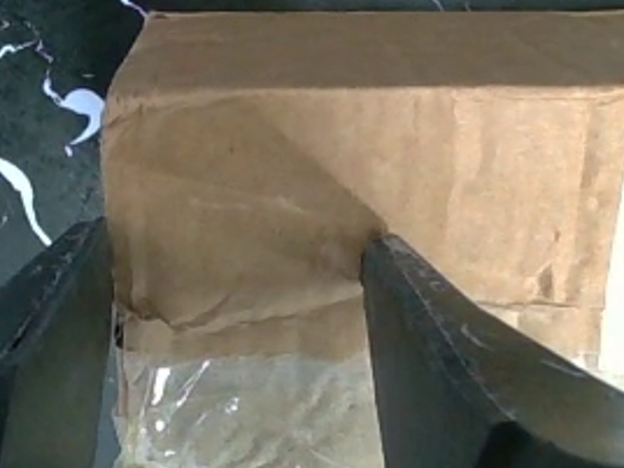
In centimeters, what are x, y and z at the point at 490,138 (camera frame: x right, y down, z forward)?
(2.8, -1.5, 14.3)

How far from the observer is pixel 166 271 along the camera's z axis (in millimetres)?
148

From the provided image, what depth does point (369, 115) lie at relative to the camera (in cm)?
14.0

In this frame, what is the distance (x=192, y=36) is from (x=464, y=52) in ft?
0.172

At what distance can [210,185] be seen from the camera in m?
0.143

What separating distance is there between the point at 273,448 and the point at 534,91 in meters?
0.075

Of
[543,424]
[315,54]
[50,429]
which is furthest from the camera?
[315,54]

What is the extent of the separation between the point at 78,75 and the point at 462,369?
0.457 feet

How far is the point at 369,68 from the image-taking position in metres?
0.150

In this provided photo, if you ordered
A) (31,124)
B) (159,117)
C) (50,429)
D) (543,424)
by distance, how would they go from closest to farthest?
(543,424)
(50,429)
(159,117)
(31,124)

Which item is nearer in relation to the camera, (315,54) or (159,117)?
(159,117)

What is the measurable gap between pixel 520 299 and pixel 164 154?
0.063 m

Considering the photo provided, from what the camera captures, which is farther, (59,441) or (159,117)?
(159,117)

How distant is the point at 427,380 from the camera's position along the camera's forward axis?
0.104 m

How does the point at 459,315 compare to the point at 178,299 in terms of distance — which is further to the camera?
the point at 178,299

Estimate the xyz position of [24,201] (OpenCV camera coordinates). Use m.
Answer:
(-0.069, -0.008, 0.214)

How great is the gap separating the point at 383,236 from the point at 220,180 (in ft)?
0.088

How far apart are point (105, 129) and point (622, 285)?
0.288 feet

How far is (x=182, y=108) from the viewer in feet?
0.452

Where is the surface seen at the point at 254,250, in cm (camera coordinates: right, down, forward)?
(-0.9, 0.2, 14.8)

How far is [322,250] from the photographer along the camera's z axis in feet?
0.489

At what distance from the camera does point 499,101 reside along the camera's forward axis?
141 mm

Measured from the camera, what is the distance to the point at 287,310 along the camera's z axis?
0.153m
